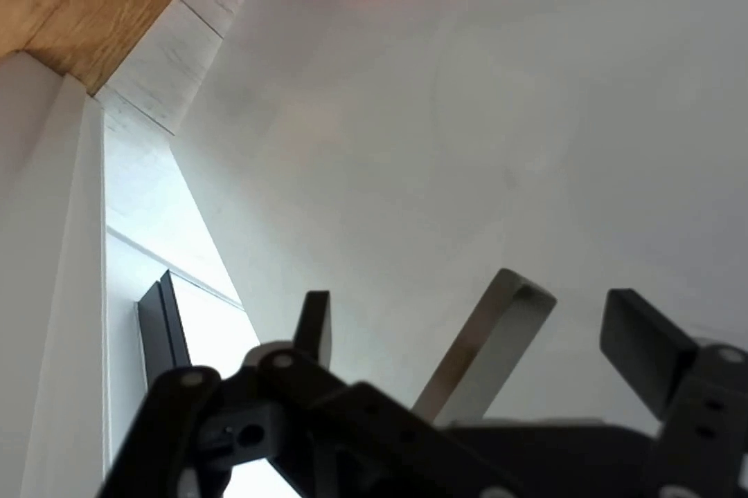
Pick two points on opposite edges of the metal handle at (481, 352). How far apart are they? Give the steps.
Physical size ≈ 2.3 cm
Endpoints: (457, 337), (512, 371)
Size in the image = √((512 − 457)² + (371 − 337)²) = 65 px
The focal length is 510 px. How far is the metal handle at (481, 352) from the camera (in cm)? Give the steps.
Depth = focal length × physical size ÷ size in the image = 510 × 2.3 ÷ 65 = 18.0 cm
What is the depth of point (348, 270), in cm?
35.4
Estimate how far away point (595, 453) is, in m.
0.088
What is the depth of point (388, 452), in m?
0.081
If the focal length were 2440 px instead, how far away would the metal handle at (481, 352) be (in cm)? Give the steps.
Depth = focal length × physical size ÷ size in the image = 2440 × 2.3 ÷ 65 = 86.3 cm
